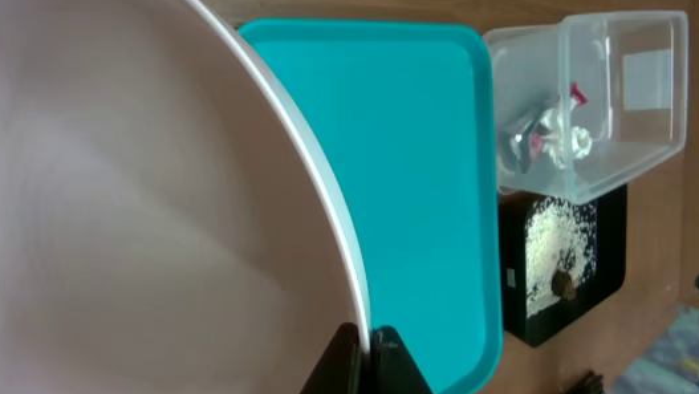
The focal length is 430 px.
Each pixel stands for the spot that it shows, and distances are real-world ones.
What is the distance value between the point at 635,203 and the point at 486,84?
1.595ft

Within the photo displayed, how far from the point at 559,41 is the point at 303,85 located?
23.8 cm

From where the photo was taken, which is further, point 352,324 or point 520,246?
point 520,246

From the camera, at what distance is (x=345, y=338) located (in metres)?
0.08

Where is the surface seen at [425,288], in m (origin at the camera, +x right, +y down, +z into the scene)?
(0.081, 0.097, 0.457)

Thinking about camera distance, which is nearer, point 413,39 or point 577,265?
point 413,39

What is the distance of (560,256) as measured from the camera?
1.981ft

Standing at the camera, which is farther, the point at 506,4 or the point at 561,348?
the point at 561,348

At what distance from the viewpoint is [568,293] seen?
0.59 meters

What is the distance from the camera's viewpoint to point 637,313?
80.3 cm

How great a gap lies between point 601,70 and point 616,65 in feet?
0.08

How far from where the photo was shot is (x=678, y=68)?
1.835ft

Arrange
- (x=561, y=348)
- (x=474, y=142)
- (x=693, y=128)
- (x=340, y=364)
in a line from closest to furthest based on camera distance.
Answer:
(x=340, y=364)
(x=474, y=142)
(x=561, y=348)
(x=693, y=128)

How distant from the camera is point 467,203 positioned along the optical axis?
48.0cm

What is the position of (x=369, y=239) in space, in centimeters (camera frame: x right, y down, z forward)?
(1.9, 4.0, 40.6)

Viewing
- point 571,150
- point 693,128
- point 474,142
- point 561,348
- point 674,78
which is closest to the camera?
point 571,150

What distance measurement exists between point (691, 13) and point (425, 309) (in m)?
0.85

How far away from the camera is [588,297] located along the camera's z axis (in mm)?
630

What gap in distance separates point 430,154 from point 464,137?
5.6 cm

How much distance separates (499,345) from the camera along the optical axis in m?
0.52

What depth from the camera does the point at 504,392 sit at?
0.57 metres

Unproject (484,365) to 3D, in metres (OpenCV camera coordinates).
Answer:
(0.166, 0.206, 0.521)

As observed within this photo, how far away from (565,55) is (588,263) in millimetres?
403
